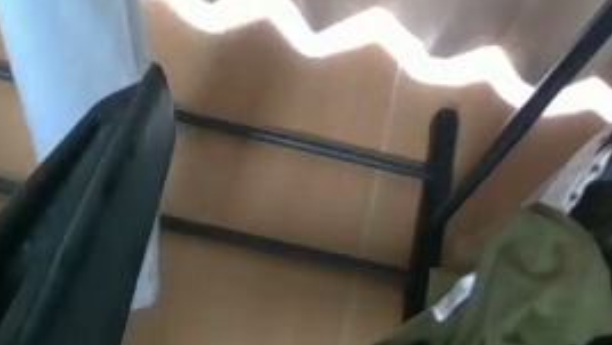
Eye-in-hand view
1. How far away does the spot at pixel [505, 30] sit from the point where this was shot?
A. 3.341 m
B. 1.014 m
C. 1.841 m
B
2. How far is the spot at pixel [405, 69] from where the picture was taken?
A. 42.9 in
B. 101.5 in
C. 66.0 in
A
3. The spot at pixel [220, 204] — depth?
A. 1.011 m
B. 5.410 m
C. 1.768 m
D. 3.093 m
A
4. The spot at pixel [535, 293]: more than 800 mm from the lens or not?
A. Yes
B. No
B
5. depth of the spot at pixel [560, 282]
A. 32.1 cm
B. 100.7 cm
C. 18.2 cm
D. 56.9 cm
D
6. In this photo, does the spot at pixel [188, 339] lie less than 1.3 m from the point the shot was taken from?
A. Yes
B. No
A
